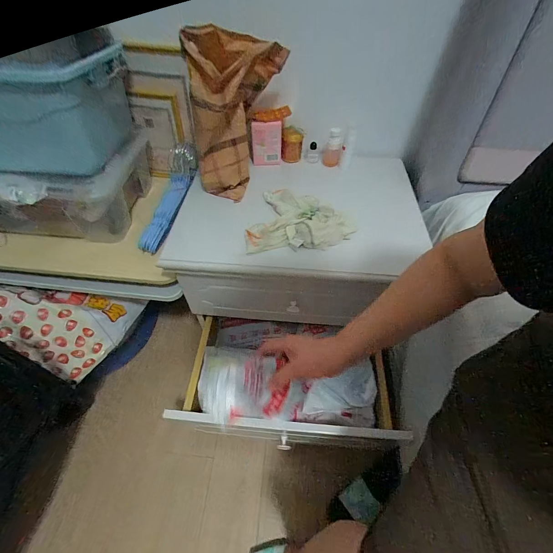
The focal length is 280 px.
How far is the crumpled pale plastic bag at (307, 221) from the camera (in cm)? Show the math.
Edges: (245, 237), (355, 229)
Actual size ≈ 21.7 cm
Apparent size = √((355 − 245)² + (237 − 229)²) = 110 px
Distance = focal length × actual size / apparent size = 280 × 21.7 / 110 = 55.2 cm
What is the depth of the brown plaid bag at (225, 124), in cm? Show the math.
Edges: (233, 31), (233, 201)
Actual size ≈ 32.8 cm
Apparent size = 201 − 31 = 170 px
Distance = focal length × actual size / apparent size = 280 × 32.8 / 170 = 54.0 cm
